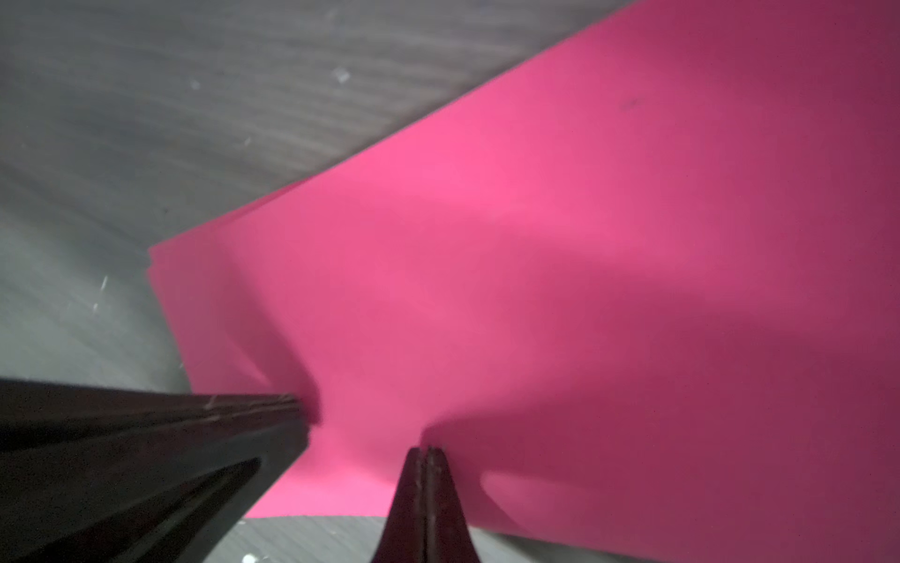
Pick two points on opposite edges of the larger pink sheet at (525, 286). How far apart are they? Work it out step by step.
Actual size ≈ 11.2 cm
Endpoints: (525, 63), (525, 535)
Size in the image = 535 - 63 = 472 px
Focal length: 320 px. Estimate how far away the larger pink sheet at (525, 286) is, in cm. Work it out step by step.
Depth = focal length × actual size / size in the image = 320 × 11.2 / 472 = 7.6 cm
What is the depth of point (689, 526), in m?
0.073
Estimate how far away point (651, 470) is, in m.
0.074
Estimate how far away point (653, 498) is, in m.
0.075
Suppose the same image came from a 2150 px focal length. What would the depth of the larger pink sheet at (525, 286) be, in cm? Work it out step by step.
Depth = focal length × actual size / size in the image = 2150 × 11.2 / 472 = 51.0 cm
